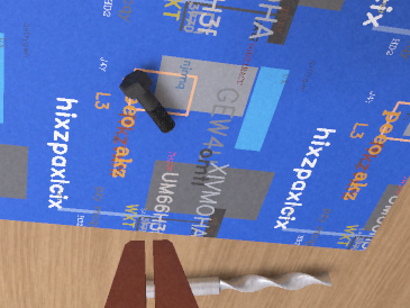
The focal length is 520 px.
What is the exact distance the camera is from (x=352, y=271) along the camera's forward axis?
28.3 centimetres

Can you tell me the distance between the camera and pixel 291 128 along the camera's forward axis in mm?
203

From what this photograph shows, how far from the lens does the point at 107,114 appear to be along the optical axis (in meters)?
0.188

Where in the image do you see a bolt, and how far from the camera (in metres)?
[146, 97], 0.176 metres

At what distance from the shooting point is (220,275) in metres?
0.274

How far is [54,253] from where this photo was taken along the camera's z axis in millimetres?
250
